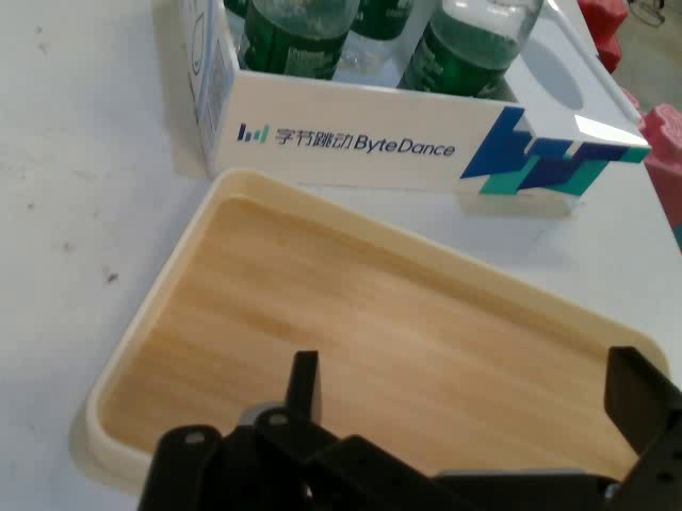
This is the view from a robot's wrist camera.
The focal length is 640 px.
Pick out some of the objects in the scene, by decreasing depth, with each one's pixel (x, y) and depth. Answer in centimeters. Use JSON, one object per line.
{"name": "red plastic object", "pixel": [610, 52], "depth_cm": 95.0}
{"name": "green plastic bottle", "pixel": [377, 27], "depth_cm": 48.6}
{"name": "white cardboard box", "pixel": [561, 122], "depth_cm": 42.4}
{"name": "green plastic bottle", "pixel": [466, 47], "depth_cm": 38.6}
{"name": "wooden tray", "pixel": [431, 353], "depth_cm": 36.9}
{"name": "green plastic bottle", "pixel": [307, 38], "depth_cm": 35.4}

